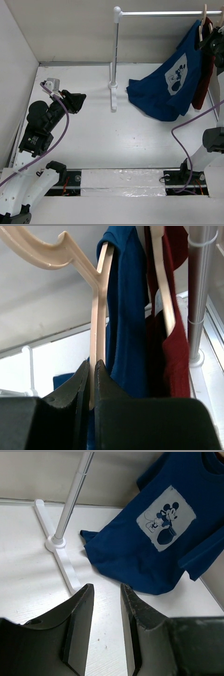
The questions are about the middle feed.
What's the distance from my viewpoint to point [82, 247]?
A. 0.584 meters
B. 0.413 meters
B.
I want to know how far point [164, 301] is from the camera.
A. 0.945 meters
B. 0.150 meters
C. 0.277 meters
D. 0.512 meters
B.
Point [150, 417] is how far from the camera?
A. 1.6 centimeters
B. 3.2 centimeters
B.
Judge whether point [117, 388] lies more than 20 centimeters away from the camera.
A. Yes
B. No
B.
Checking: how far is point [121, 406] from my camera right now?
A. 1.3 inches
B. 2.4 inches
A.
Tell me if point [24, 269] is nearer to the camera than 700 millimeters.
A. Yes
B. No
A.
